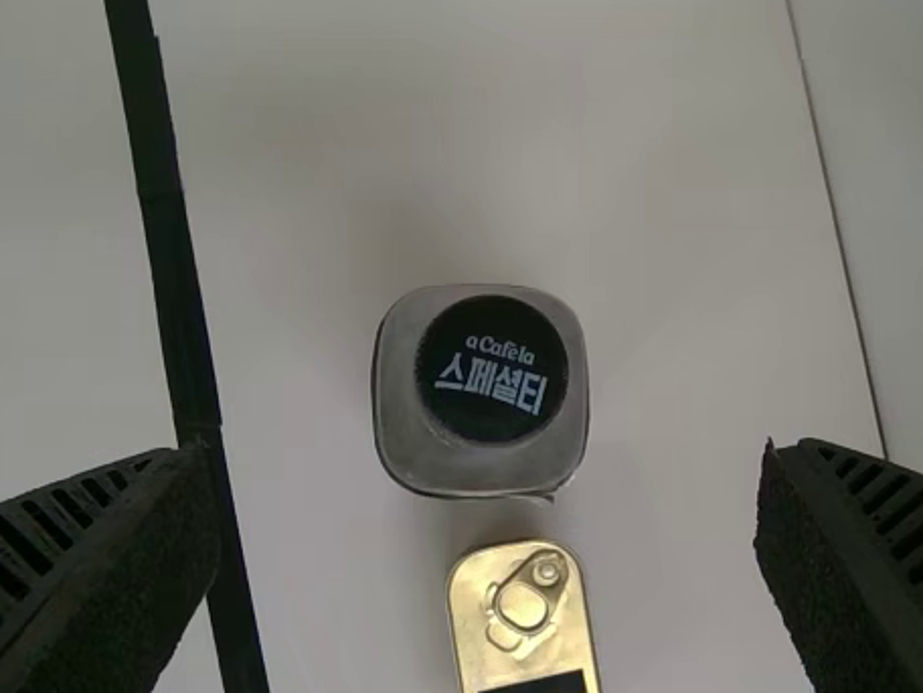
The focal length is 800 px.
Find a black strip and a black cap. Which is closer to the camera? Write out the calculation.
Black strip: at (181, 309), depth ≈ 34.8 cm
Black cap: at (490, 355), depth ≈ 19.8 cm
Comparison: 19.8 < 34.8
Closer: black cap
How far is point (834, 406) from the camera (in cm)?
38.5
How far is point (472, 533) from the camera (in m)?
0.358
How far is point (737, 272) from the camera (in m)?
0.384
